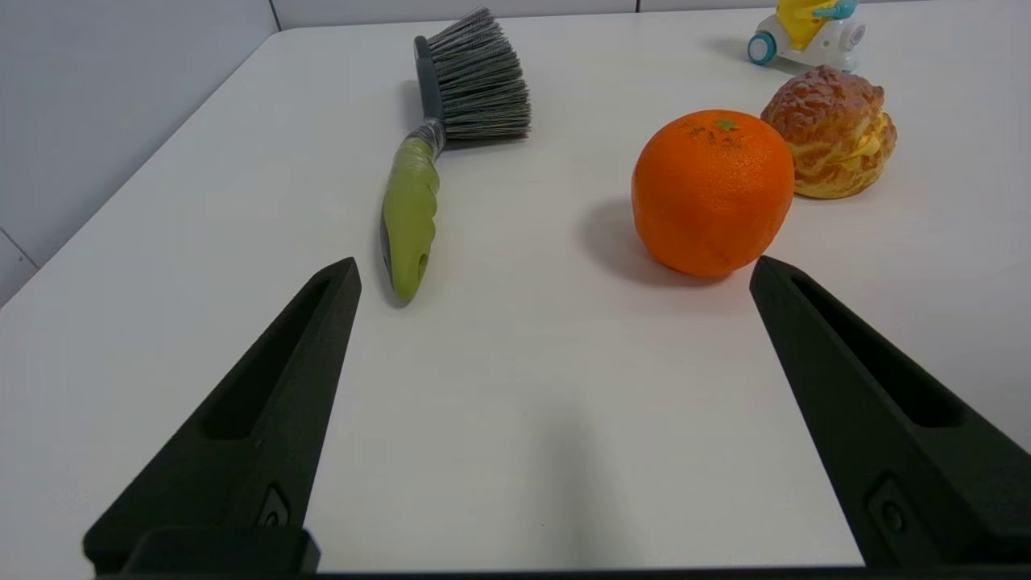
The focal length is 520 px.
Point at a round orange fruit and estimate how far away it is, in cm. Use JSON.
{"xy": [714, 171], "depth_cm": 21.6}
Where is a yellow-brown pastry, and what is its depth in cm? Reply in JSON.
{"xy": [825, 113], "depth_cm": 28.4}
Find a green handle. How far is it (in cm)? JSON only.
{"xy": [413, 184], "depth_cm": 28.7}
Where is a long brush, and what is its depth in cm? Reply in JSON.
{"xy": [474, 91], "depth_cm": 36.9}
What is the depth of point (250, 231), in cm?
31.3
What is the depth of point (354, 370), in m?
0.23
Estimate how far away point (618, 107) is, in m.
0.41
